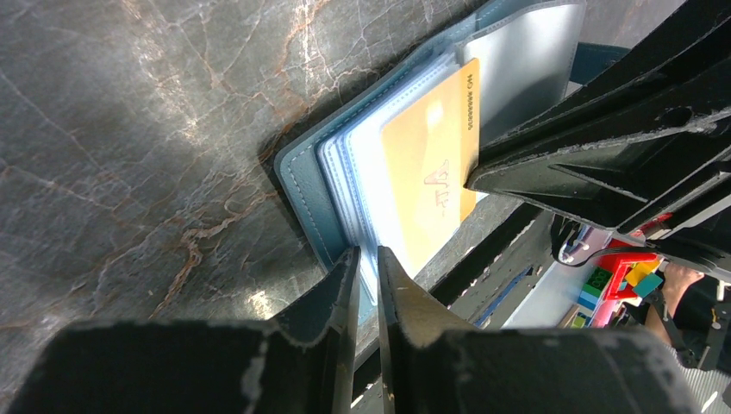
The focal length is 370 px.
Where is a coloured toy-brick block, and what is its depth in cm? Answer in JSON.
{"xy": [651, 282], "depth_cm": 74.8}
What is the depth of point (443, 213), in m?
0.17
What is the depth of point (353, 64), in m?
0.12
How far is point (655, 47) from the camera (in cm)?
15.0
